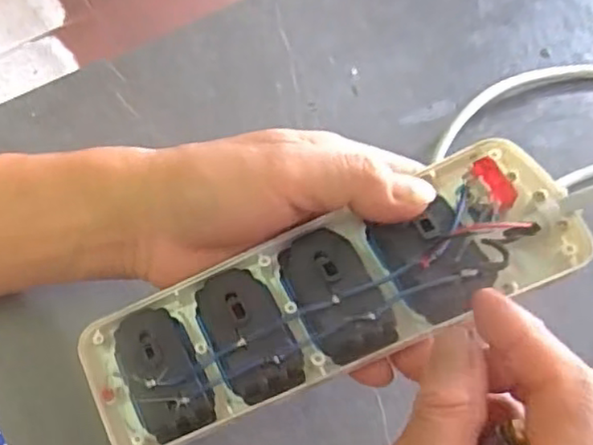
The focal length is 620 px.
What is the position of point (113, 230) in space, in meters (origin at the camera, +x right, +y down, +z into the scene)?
(-0.083, 0.003, 0.278)

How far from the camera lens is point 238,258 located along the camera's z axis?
0.286 m

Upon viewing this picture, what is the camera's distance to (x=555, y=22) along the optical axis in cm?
49.4

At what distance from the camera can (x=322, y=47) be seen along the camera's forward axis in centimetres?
44.0

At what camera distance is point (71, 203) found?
0.275m

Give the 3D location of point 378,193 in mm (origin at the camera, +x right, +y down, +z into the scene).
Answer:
(28, -9, 270)

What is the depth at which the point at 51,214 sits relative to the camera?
274mm

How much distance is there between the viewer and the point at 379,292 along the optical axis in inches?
10.68

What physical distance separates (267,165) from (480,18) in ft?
0.883

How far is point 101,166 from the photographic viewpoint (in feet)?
0.903

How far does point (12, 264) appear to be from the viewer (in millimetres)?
273

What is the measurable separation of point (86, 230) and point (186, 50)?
0.586ft

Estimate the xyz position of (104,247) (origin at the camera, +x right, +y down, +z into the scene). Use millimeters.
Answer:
(-89, 11, 280)

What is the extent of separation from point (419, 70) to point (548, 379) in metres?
0.266

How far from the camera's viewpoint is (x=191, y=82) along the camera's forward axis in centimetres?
40.9

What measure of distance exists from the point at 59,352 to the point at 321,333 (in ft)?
0.486
